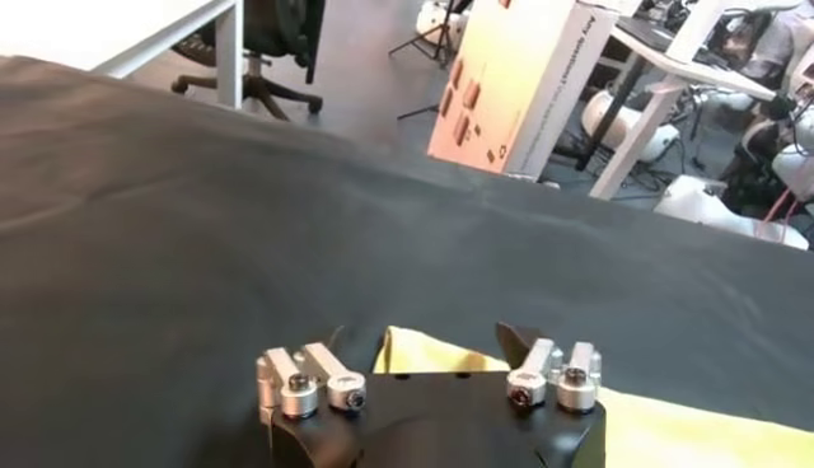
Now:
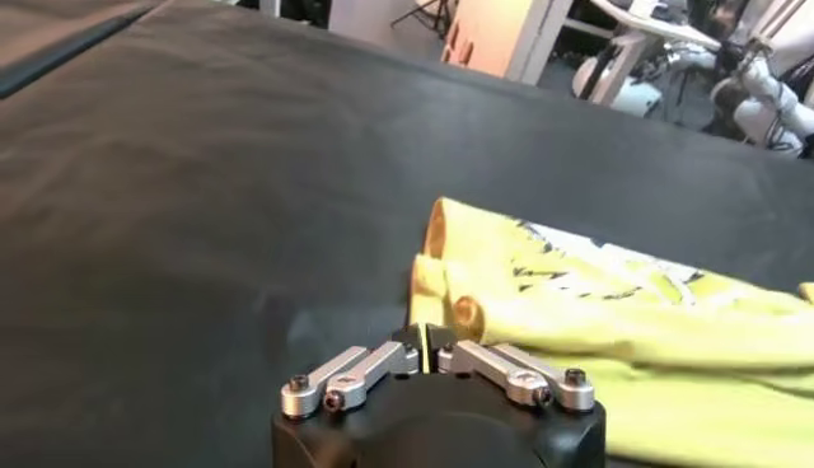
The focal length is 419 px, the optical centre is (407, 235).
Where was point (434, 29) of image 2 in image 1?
[435, 59]
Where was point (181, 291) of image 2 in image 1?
out of view
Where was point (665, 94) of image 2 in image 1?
[683, 131]
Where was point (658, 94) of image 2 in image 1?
[675, 132]
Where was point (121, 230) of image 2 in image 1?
out of view
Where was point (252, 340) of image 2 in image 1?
out of view
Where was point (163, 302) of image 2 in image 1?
out of view
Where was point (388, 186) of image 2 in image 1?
out of view
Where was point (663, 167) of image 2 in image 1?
out of view
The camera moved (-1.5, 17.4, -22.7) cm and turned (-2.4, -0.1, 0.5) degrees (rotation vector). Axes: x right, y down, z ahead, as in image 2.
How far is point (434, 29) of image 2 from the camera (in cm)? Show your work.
Match in image 1: (435, 59)
Lens distortion: small
With the camera's turn undone = (435, 59) rotated by (2.4, 0.1, -0.5) degrees = (435, 38)
Shift in y = 38 − 29 = 9 px, too small to triangulate
Depth ≈ 335.2 cm
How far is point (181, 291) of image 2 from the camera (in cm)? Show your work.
Match in image 1: out of view, so can't triangulate
Depth ≈ 24.5 cm
